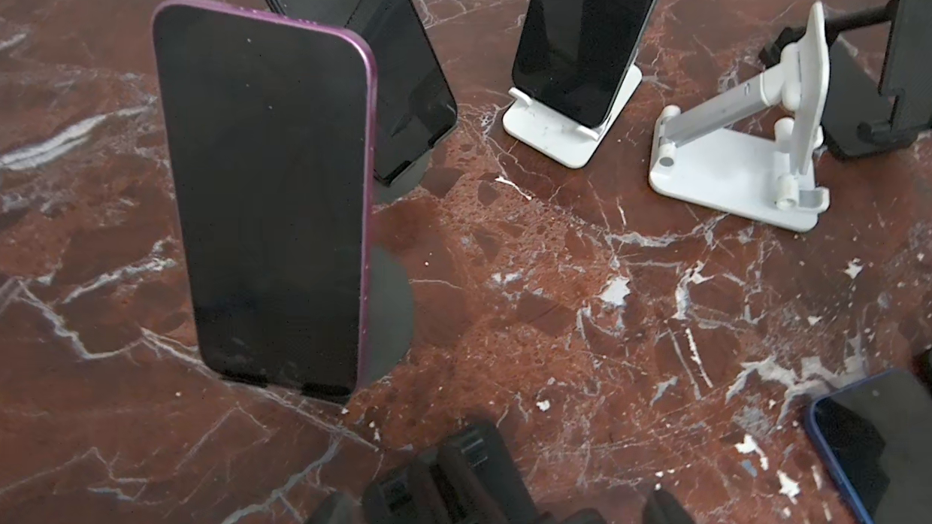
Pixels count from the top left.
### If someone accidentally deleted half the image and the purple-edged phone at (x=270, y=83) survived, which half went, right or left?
right

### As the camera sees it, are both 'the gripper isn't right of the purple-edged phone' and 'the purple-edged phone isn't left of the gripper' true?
no

